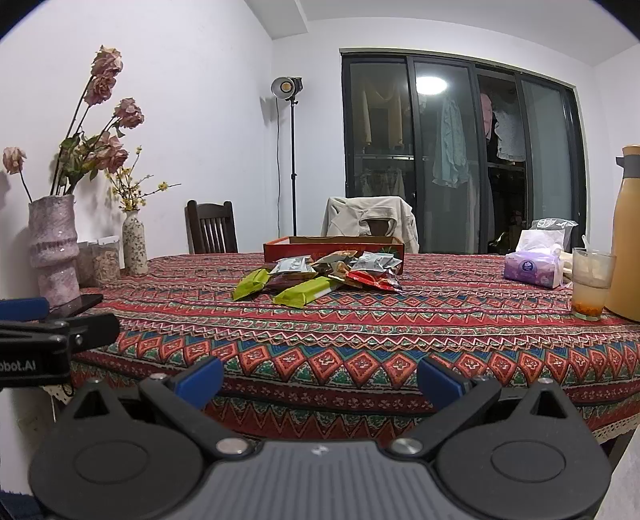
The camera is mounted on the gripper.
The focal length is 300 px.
What's the depth to pixel [286, 343]? Tell me briefly. -> It's about 318 millimetres away.
Which of pixel [519, 101] and pixel [164, 422] is the camera farther from? Tell me briefly. -> That's pixel [519, 101].
From the camera, how far is pixel [361, 429]? Tell me briefly. -> Depth: 256 millimetres.
Give me the depth of pixel [84, 246]. Tell me briefly. -> About 570 millimetres.
Any idea how far pixel [519, 101] is from pixel [164, 422]? Tell me briefly. -> Straight line: 2981 millimetres.
Find the depth of pixel [354, 91]. Tell me briefly. -> About 2101 millimetres.
Next, the distance between pixel [84, 246] and pixel [361, 429]. Tell me briefly. -> 748 millimetres
Is pixel [546, 259] at less than 1000 millimetres from the camera? (yes/no) -> yes
